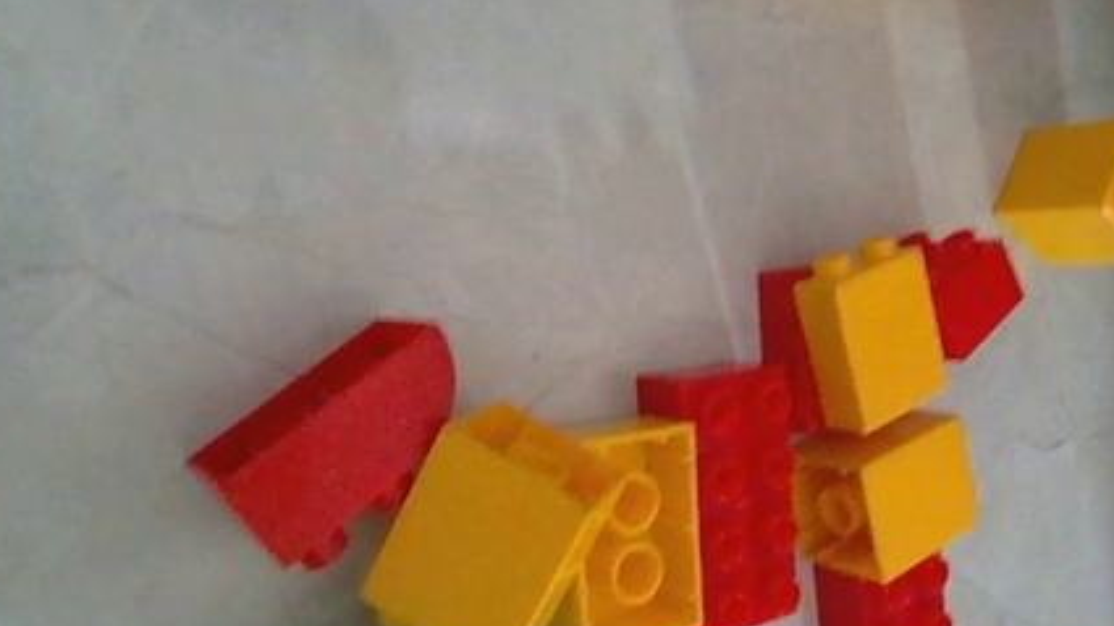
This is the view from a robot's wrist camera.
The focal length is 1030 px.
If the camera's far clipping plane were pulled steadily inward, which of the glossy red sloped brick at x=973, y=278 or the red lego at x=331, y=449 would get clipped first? the glossy red sloped brick
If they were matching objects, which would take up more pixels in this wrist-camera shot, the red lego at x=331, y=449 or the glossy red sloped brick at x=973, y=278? the red lego
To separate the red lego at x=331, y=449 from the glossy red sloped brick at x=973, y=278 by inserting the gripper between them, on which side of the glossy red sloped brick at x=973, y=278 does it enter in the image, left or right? left
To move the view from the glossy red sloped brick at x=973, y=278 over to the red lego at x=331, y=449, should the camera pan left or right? left
